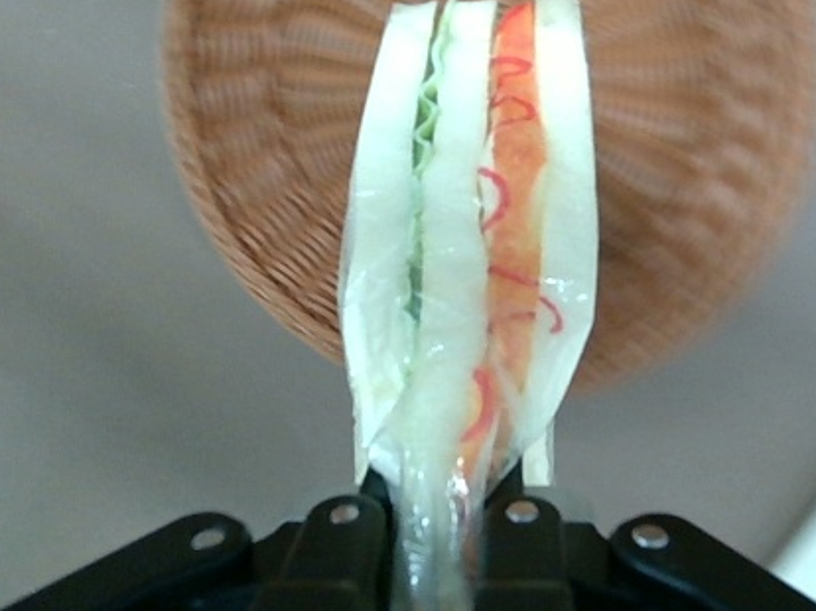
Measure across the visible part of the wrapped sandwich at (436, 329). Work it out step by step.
True span ≈ 4.7 cm
Endpoints: (341, 329), (590, 329)
Span in pixels = 590 - 341 = 249 px
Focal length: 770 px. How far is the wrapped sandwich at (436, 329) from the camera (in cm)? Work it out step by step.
Distance = focal length · true span / span in pixels = 770 · 4.7 / 249 = 14.5 cm
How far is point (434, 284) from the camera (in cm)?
14.7
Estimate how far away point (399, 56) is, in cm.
17.9
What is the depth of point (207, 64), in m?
0.362
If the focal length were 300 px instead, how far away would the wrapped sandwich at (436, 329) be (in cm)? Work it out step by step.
Distance = focal length · true span / span in pixels = 300 · 4.7 / 249 = 5.7 cm
